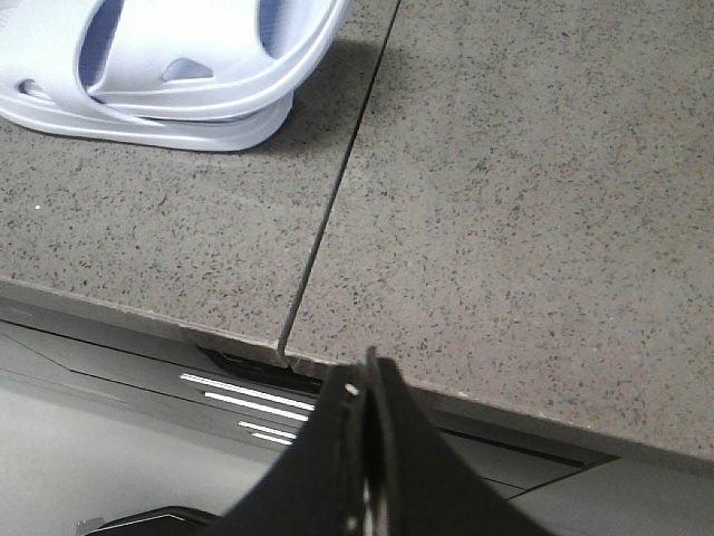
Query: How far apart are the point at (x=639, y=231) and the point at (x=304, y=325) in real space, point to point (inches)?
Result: approx. 7.8 inches
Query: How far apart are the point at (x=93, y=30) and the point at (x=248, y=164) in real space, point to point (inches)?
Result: approx. 4.7 inches
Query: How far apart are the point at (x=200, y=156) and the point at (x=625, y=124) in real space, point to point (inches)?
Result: approx. 10.8 inches
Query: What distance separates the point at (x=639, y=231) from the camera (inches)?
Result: approx. 12.5 inches
